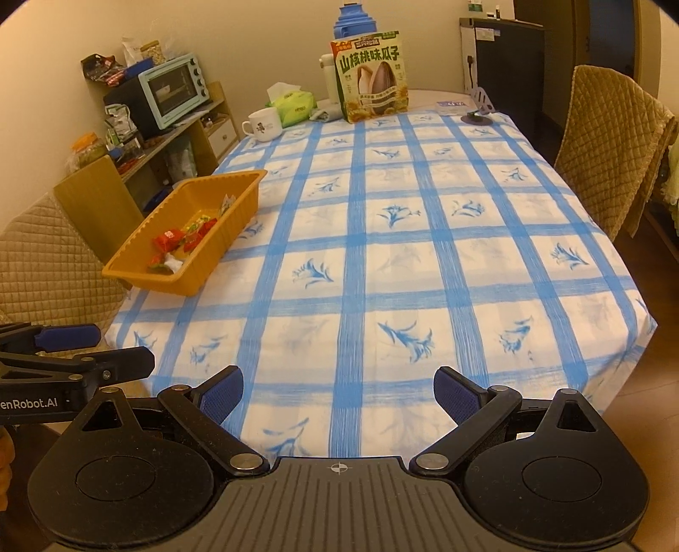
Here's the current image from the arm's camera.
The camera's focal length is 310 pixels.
the spot at column 575, row 244 behind the spot at column 428, row 466 (depth): 309 mm
the spot at column 442, row 183 range from camera: 507 mm
greater camera distance (the spot at column 534, row 272, the spot at column 227, row 103): the spot at column 227, row 103
the spot at column 490, row 115 depth: 717 mm
the spot at column 249, row 63 range from camera: 1231 mm
distance the spot at column 575, row 244 to the spot at column 428, row 466: 461 mm
direct distance the spot at column 534, row 272–the spot at column 490, row 115: 628 mm
